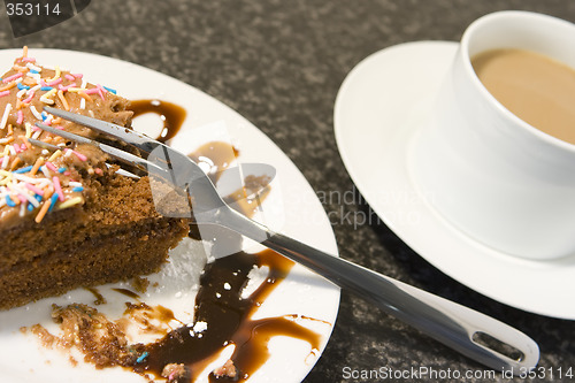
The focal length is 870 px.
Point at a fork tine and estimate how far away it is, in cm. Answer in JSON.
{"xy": [106, 150], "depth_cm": 26.1}
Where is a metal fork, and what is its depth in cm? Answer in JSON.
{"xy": [320, 262], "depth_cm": 27.1}
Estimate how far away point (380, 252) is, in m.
0.308
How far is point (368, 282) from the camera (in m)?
0.271
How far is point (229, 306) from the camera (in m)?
0.269
